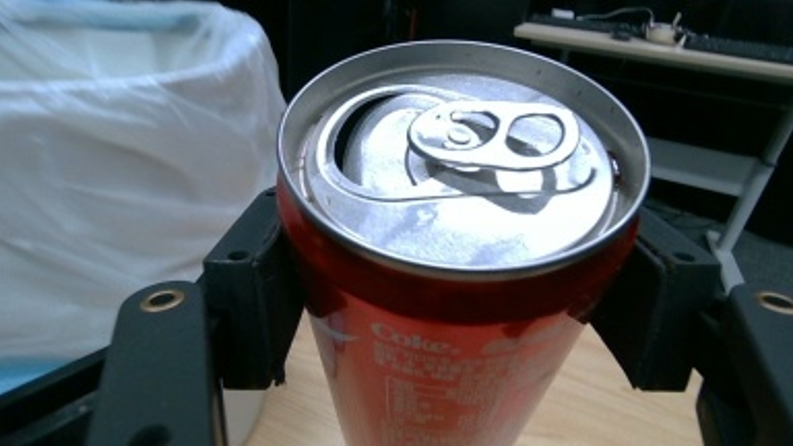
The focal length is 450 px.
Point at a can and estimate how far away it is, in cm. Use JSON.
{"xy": [465, 155], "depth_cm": 7.9}
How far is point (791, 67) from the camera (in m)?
1.10
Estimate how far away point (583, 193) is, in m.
0.08
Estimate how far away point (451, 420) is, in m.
0.08
